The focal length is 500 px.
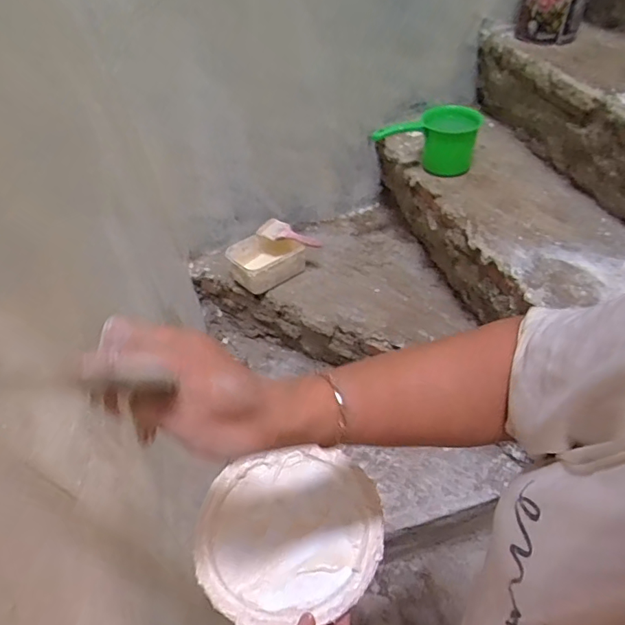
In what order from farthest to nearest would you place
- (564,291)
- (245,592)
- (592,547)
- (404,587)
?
(404,587)
(564,291)
(245,592)
(592,547)

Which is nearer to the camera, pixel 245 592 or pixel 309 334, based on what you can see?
pixel 245 592

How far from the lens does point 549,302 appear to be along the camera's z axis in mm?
846

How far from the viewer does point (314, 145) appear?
1.308 m

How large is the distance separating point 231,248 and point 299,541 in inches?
34.89

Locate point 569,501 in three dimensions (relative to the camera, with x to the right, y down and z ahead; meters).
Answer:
(0.155, 0.114, 0.290)

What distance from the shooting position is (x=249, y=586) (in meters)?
0.441

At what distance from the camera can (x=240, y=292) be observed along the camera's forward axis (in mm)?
1308

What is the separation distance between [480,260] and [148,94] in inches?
30.27

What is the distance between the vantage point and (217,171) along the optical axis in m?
1.261

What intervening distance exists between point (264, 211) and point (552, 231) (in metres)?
0.733

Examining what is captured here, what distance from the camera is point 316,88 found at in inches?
46.89

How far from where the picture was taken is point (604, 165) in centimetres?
96.2

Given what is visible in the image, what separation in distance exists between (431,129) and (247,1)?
1.601 feet

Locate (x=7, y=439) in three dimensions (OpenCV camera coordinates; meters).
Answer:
(-0.201, 0.084, 0.336)

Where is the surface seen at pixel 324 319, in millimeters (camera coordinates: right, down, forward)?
(30, 16, 1179)

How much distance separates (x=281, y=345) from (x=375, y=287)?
298mm

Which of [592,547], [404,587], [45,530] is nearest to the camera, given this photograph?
[592,547]

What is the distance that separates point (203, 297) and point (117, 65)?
1.916ft

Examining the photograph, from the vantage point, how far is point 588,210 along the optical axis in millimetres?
1008

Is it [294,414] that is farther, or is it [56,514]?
[56,514]

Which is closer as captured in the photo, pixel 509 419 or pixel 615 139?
pixel 509 419

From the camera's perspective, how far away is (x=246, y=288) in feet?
4.100
